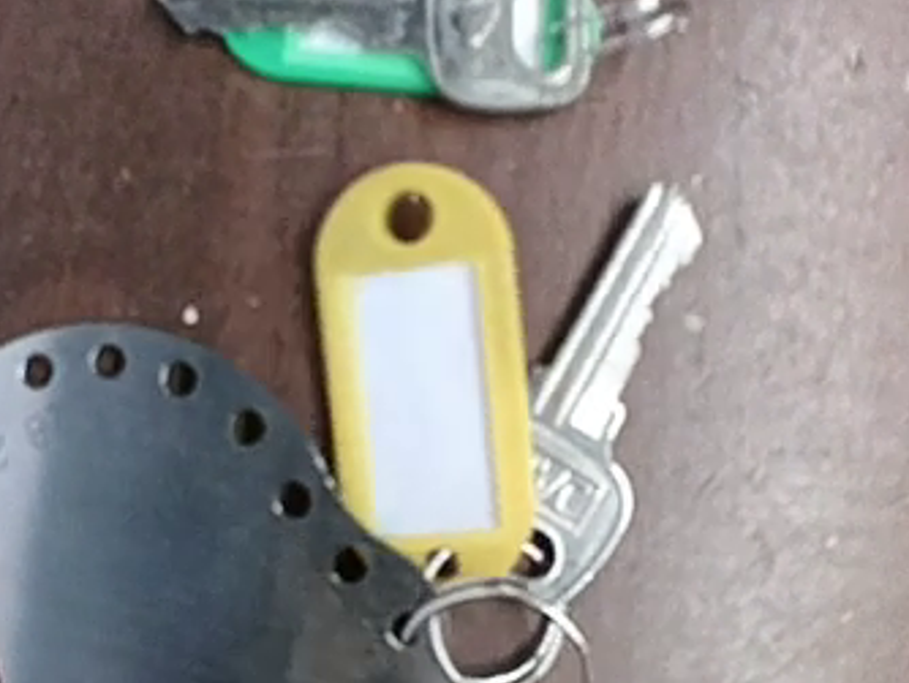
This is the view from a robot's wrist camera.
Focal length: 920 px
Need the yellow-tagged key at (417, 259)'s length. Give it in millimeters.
About 44 millimetres.
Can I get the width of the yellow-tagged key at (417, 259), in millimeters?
About 22 millimetres.
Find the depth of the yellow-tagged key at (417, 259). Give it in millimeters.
About 102 millimetres.
